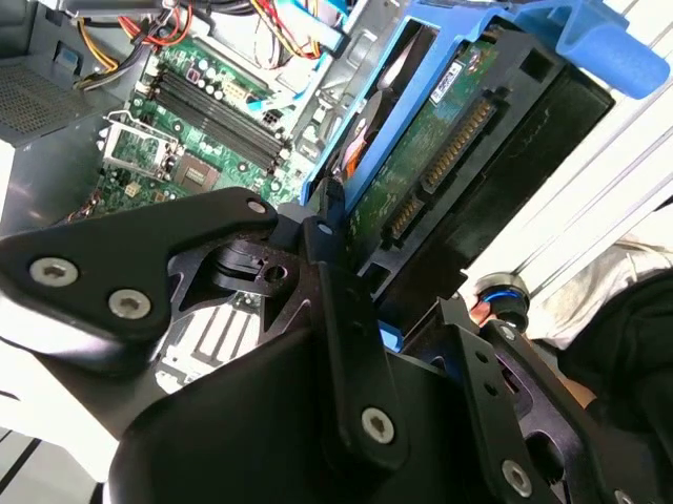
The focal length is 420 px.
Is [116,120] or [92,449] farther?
[116,120]

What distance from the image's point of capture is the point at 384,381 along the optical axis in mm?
75

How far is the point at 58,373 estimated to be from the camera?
0.063 m

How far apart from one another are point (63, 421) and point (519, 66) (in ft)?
0.371

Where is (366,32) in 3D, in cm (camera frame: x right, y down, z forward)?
(2.8, -19.6, 37.2)

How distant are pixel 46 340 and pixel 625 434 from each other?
77.0 cm

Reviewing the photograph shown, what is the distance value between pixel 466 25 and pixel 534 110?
37 millimetres

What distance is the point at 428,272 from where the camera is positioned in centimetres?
12.1

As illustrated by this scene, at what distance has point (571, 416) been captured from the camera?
0.098 m

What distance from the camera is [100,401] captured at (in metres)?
0.062

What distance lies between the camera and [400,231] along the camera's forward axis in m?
0.117

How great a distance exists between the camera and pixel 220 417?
0.061m

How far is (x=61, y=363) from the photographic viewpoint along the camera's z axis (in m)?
0.064

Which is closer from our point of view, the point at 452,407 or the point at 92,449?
the point at 92,449

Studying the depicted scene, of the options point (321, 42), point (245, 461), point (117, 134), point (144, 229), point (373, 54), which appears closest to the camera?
point (245, 461)

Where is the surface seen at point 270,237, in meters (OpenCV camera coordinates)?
(-0.017, -0.003, 0.111)

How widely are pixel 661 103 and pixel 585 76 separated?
0.397 metres

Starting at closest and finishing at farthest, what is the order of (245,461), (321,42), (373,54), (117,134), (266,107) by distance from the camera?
1. (245,461)
2. (321,42)
3. (266,107)
4. (373,54)
5. (117,134)

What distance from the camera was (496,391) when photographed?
0.089 meters

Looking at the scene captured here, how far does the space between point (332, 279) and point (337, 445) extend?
3.8 centimetres

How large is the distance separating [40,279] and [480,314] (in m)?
0.463

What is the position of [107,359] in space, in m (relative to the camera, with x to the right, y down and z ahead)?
(-0.035, 0.017, 0.064)

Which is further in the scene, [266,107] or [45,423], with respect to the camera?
[266,107]
